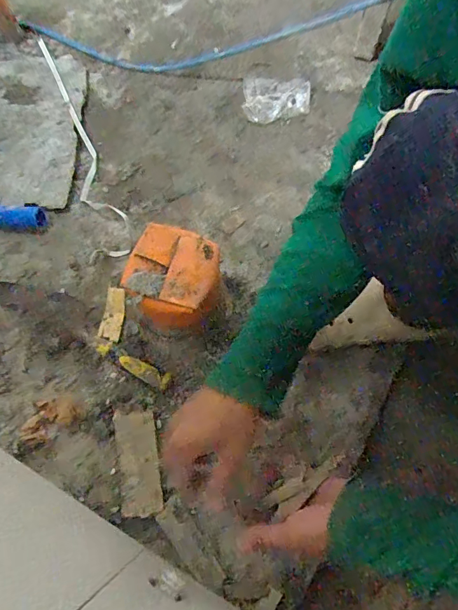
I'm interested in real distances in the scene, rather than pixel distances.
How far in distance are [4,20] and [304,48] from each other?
578 mm

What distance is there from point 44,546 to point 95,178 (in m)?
0.54

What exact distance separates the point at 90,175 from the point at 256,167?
0.28 metres

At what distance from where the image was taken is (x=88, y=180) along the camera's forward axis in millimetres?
707

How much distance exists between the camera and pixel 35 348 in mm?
594

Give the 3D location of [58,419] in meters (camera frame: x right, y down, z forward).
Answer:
(-0.224, 0.151, 0.563)

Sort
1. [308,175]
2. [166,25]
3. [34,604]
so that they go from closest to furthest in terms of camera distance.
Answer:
[34,604] < [308,175] < [166,25]

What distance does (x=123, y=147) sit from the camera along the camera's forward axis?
0.75 metres

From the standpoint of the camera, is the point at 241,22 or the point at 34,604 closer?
the point at 34,604

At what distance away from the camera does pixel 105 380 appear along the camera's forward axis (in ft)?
1.92

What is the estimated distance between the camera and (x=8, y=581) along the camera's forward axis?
0.47 meters

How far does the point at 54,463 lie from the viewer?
0.54 metres

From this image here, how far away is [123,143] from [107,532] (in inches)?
23.98

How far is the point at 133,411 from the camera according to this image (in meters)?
0.56

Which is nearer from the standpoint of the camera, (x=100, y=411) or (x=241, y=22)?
(x=100, y=411)

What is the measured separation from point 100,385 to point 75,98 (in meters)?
0.52

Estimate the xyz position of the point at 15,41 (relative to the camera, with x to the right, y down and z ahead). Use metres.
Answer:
(-0.405, -0.501, 0.810)

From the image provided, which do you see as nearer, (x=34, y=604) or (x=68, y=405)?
(x=34, y=604)

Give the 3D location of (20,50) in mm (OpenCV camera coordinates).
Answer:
(-393, -481, 806)

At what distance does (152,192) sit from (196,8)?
49.3cm

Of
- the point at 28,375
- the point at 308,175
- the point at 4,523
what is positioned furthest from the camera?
the point at 308,175

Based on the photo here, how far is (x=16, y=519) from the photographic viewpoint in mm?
510

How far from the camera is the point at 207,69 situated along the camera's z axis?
2.614ft
